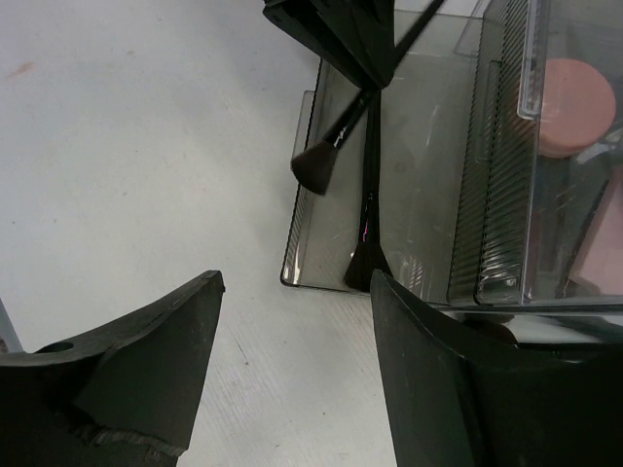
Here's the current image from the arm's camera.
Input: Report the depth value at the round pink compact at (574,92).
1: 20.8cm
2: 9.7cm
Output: 1
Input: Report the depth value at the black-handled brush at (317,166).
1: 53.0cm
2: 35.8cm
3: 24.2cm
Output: 3
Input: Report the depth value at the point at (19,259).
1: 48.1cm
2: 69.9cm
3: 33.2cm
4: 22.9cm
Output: 3
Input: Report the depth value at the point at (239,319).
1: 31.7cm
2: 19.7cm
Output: 1
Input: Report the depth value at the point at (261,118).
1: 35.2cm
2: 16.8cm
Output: 1
